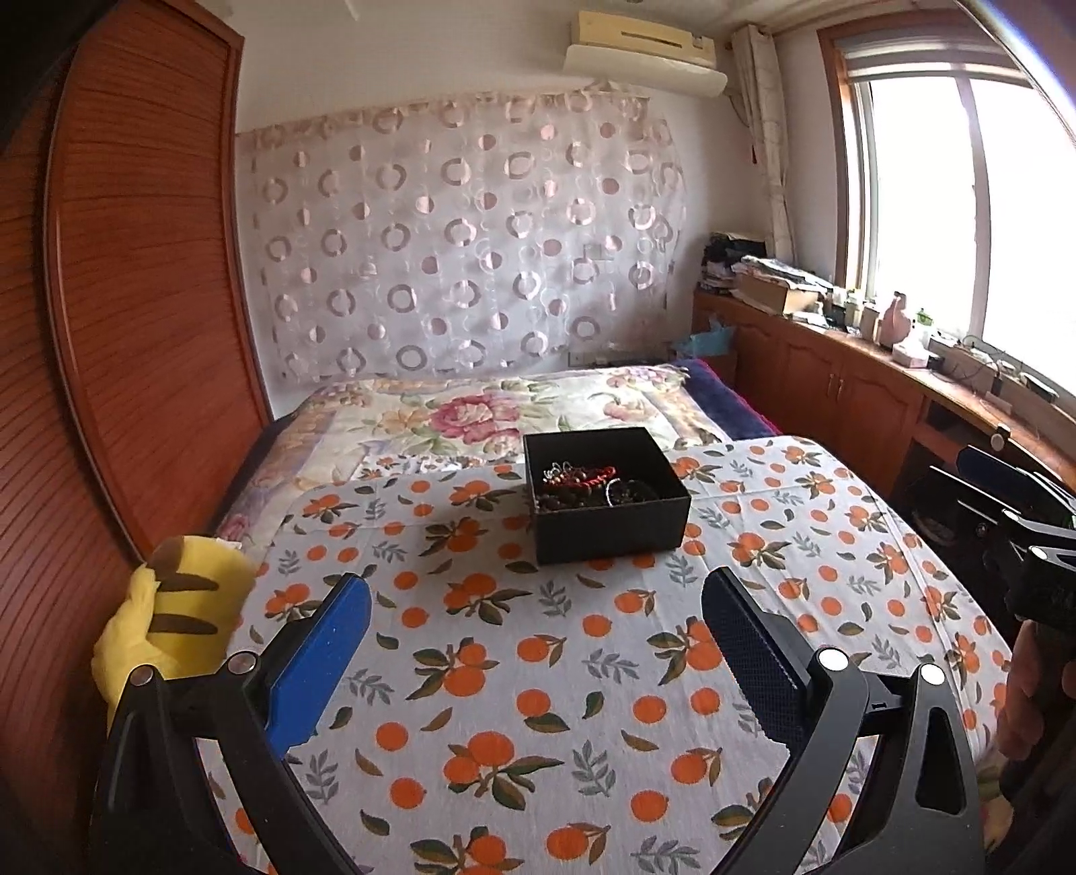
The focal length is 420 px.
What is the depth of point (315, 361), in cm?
195.9
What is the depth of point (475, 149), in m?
1.596
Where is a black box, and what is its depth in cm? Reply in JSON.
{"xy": [647, 527], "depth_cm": 32.4}
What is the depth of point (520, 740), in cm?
20.8
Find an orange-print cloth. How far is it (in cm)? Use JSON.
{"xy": [517, 715], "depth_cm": 22.2}
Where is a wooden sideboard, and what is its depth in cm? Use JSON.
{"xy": [834, 390], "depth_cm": 127.9}
